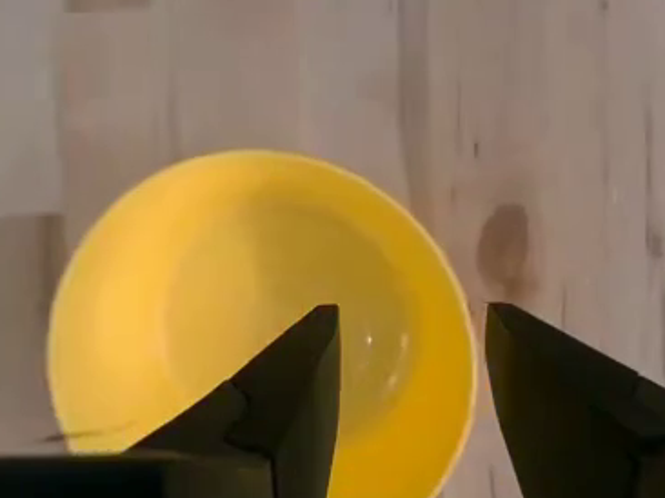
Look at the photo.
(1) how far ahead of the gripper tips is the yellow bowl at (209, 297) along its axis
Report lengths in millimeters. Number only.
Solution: 92
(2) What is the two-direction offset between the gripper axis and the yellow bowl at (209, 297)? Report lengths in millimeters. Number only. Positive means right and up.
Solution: -66, -42
